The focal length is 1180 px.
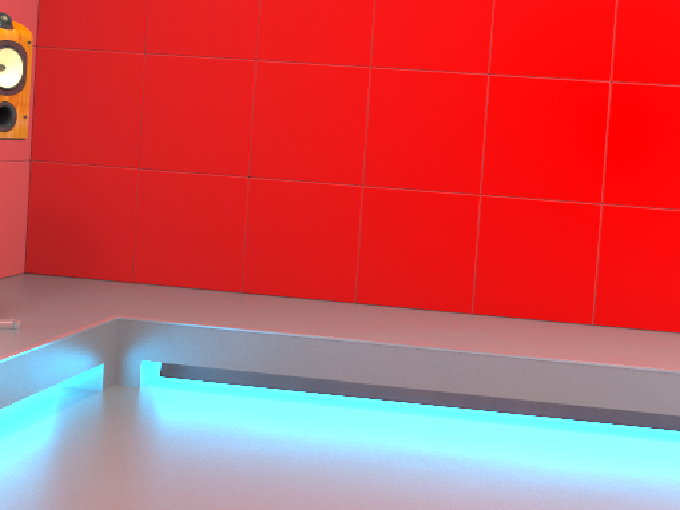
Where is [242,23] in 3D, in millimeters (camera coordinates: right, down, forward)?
(-415, -988, 5039)

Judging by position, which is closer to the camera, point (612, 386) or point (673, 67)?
point (612, 386)

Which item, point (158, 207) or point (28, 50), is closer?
point (28, 50)

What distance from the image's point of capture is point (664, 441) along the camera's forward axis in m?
4.05

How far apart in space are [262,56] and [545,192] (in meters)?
1.33

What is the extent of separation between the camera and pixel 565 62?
15.5ft

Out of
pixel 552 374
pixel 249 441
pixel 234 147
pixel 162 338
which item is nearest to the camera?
pixel 249 441

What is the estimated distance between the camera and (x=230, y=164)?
512 centimetres

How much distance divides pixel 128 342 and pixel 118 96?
1280 millimetres

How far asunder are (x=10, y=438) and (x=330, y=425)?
1.02m

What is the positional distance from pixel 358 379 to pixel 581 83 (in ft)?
5.05

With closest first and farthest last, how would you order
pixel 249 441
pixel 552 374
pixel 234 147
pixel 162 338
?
pixel 249 441
pixel 552 374
pixel 162 338
pixel 234 147

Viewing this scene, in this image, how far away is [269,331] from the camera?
430 cm

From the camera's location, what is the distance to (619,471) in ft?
12.0

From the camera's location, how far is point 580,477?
3.59 meters

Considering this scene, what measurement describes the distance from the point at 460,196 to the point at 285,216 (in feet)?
2.49

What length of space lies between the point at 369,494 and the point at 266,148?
6.88ft

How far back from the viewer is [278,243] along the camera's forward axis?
5102mm

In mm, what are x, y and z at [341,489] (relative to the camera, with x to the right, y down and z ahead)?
(7, 653, 3376)

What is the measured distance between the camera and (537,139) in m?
4.80

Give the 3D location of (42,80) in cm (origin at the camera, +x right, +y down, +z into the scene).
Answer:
(-130, -77, 528)

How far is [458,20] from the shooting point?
4.82m
